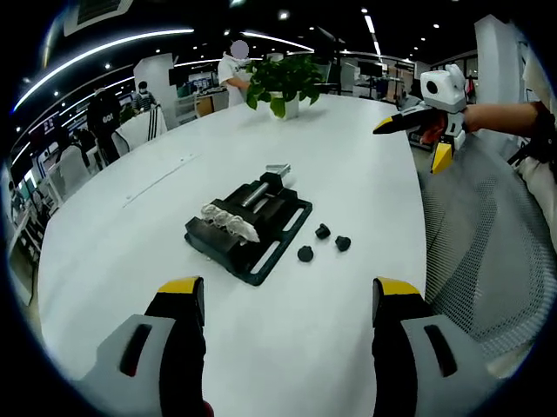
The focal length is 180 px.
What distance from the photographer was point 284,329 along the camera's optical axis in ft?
0.468

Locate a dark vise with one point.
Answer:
(228, 249)

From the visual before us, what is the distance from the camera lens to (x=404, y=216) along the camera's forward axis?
250 mm

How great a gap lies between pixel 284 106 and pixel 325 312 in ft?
2.371

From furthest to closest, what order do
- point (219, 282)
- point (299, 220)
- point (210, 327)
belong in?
point (299, 220)
point (219, 282)
point (210, 327)

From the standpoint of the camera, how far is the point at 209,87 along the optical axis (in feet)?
15.350

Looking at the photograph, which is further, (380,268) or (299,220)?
(299,220)

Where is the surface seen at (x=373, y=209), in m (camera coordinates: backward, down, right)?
(-0.268, 0.013, 0.141)

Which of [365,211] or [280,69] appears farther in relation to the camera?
[280,69]

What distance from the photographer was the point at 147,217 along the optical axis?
0.280 m

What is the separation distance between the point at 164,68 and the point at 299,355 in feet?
18.987

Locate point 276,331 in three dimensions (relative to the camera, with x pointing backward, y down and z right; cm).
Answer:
(-14.2, 12.3, -0.8)

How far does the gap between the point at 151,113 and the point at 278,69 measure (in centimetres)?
80.2

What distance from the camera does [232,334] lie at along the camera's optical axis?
13.7 cm

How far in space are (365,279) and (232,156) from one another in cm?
41.1

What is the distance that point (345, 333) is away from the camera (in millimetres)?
134

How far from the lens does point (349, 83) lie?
437.0cm

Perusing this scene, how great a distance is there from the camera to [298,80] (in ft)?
2.048
